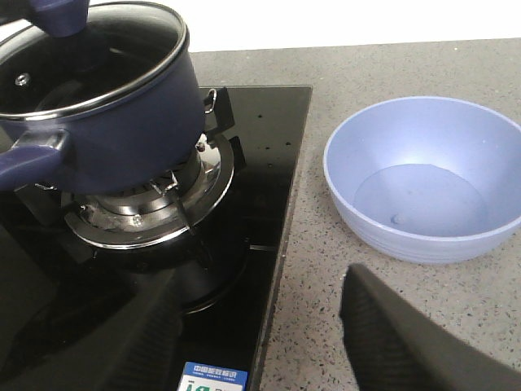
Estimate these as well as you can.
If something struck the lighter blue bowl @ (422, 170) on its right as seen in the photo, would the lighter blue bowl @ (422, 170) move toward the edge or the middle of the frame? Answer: The middle
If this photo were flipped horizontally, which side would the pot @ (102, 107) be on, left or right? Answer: Right
